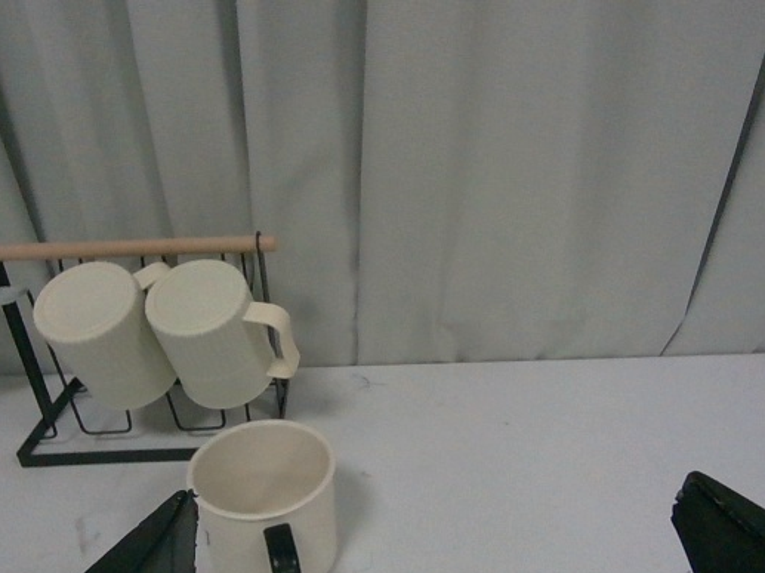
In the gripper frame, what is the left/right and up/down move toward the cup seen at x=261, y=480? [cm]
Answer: It's 8.6cm to the left and 22.6cm down.
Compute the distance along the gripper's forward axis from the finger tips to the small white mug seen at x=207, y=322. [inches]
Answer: 11.5in ahead.
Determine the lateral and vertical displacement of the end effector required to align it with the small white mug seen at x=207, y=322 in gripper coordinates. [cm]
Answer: You'd move 11.8cm to the left and 11.1cm down.
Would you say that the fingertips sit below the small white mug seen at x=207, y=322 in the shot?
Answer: Yes.
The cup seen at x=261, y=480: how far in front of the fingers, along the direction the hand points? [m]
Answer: I'd say 0.260m.
